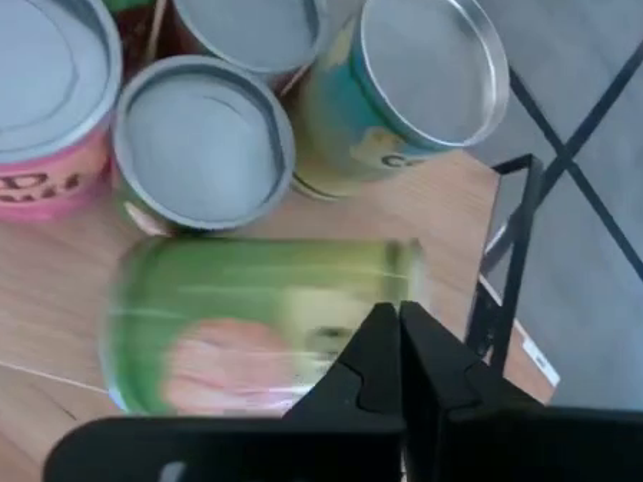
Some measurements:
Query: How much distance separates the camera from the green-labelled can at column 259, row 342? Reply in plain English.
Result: It's 0.16 meters away.
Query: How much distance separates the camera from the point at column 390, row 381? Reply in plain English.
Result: It's 0.07 meters away.
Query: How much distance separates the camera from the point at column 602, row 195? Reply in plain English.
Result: It's 1.59 meters away.
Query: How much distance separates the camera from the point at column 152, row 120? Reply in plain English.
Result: It's 0.16 meters away.
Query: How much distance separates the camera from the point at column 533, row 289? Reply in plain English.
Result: It's 1.31 meters away.
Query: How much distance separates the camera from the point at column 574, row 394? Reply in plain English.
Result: It's 1.32 meters away.
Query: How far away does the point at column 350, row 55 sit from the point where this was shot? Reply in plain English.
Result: About 0.16 meters.
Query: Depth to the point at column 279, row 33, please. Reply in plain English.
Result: About 0.19 meters from the camera.
